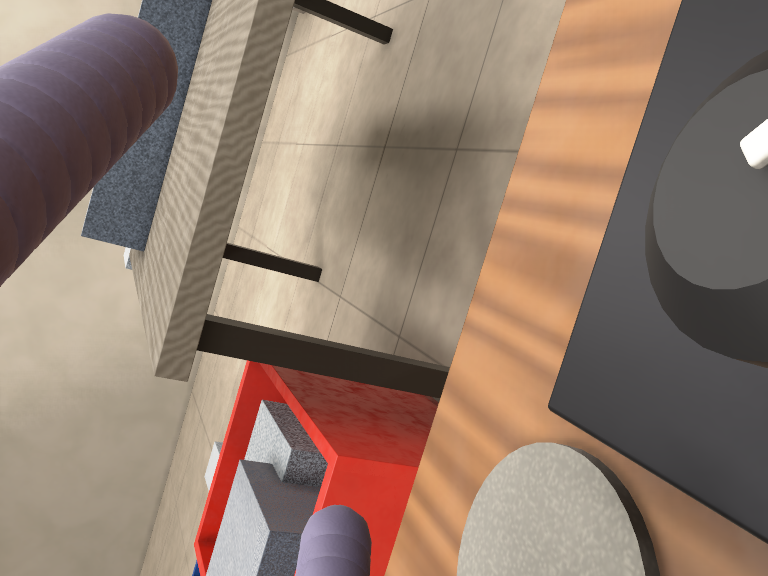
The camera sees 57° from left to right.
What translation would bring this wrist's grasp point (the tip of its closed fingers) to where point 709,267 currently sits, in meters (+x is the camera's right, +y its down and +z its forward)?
(0.050, -0.006, -0.019)

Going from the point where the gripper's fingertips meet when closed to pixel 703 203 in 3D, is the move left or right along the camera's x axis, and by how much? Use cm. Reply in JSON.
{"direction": "right", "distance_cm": 5.1}

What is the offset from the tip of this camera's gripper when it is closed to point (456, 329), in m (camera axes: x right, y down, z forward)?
(0.188, 0.109, 1.739)

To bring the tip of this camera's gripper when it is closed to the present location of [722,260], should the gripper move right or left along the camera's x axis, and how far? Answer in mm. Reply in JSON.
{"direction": "right", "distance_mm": 51}

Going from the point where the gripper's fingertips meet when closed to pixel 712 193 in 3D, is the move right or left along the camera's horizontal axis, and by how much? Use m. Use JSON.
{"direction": "right", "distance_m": 0.052}

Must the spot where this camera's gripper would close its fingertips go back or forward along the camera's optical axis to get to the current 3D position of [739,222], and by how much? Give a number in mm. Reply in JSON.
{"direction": "back", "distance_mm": 23}

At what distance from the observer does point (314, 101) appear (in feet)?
12.386

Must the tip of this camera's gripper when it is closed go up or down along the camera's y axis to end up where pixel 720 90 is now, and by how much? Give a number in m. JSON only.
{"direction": "up", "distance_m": 0.039}

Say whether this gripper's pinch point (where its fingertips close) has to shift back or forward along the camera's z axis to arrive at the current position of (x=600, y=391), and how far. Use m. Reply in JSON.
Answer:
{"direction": "forward", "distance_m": 0.054}

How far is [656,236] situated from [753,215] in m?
0.021

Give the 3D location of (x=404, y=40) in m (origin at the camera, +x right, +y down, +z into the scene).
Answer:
(0.080, -0.972, 2.755)

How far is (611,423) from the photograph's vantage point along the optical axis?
0.188m

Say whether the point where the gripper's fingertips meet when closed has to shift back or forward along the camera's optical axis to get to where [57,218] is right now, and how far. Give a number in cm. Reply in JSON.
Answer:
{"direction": "back", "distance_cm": 6.6}

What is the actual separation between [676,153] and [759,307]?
0.036 metres

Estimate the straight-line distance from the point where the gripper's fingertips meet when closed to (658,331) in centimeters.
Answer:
7.7

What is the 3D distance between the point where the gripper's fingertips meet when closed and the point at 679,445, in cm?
7.8

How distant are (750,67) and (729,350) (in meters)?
0.052

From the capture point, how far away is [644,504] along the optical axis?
21.6cm

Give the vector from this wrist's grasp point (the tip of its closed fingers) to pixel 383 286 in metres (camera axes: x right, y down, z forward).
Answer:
(-0.008, -0.007, 2.238)

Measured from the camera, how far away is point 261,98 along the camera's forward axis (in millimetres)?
1208
